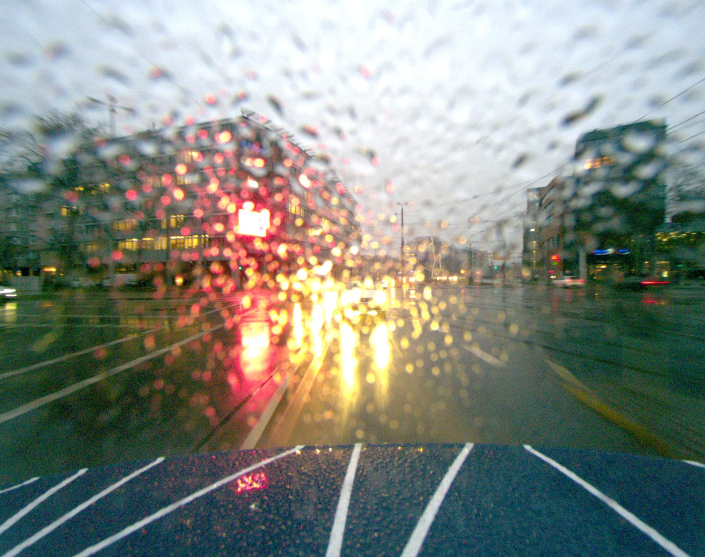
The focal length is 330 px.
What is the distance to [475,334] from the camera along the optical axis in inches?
351

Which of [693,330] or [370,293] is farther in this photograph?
[370,293]

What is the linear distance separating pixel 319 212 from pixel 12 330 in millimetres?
57144

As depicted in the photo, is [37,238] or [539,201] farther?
[37,238]

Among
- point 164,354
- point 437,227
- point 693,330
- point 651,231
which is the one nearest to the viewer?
point 164,354

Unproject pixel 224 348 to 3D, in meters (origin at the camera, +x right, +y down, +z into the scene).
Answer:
(-3.06, 1.69, 7.93)

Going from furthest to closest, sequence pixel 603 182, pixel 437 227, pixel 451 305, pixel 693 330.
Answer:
pixel 603 182
pixel 437 227
pixel 451 305
pixel 693 330

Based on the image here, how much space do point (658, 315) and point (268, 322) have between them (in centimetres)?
1452

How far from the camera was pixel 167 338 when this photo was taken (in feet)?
30.7

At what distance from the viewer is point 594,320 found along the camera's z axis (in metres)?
11.1

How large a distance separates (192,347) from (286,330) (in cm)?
285

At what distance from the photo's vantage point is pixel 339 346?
7.79 meters

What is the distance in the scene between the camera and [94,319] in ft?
44.6

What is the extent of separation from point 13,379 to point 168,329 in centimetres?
481

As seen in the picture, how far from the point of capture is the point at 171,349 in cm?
800

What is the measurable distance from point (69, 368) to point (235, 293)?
2325 cm

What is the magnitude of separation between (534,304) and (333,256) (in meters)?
59.8

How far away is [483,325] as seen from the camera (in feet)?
34.0

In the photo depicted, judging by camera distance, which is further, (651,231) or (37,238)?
(37,238)

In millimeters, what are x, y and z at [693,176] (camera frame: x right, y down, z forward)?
(41916, -12525, 39727)

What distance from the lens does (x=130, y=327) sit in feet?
37.5

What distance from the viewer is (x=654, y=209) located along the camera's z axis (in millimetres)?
40676

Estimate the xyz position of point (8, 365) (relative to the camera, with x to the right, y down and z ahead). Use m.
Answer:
(-7.05, 1.78, 6.88)
